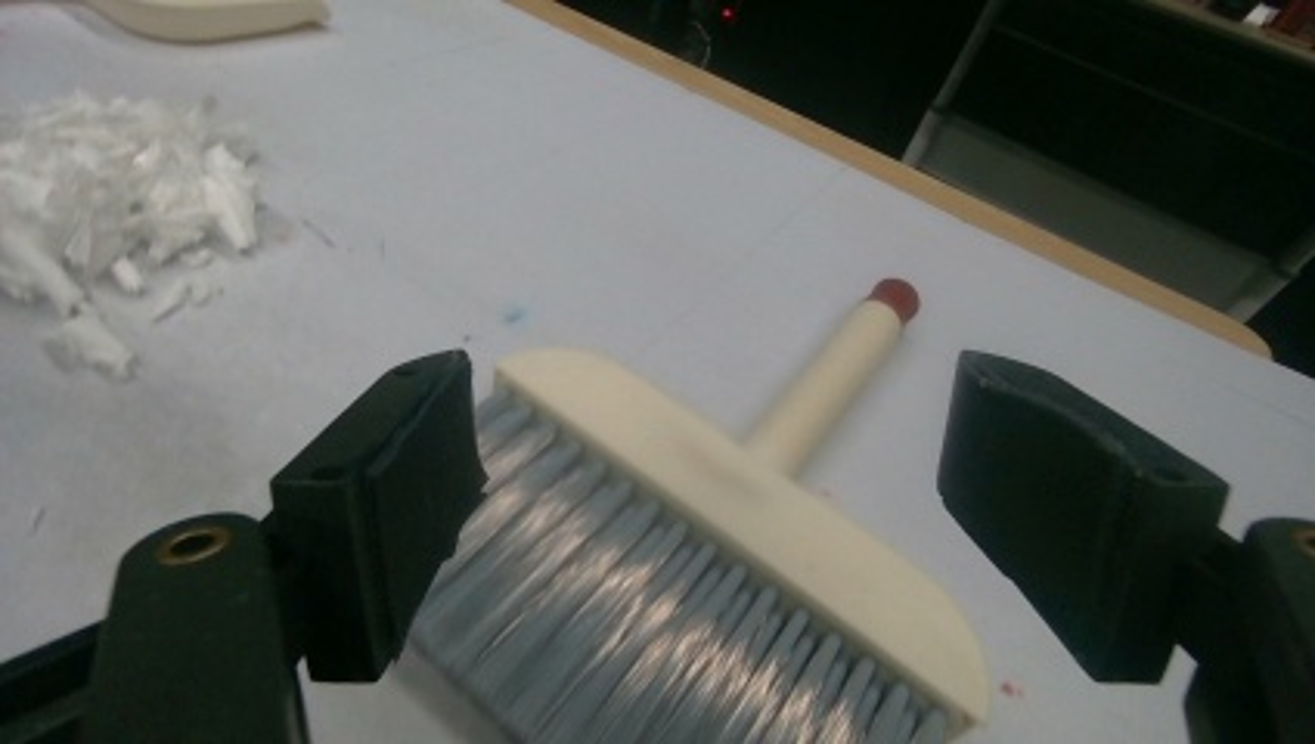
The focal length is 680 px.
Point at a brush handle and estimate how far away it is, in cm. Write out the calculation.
Position in the image: (792, 429)
Endpoints: (817, 359), (859, 392)
Size in the image = sqrt((859 - 817)^2 + (392 - 359)^2) = 53 px
True size: about 2.1 cm
Depth = focal length * true size / size in the image = 680 * 2.1 / 53 = 26.9 cm
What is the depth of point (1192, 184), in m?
1.297
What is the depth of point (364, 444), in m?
0.072
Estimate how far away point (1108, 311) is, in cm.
37.1
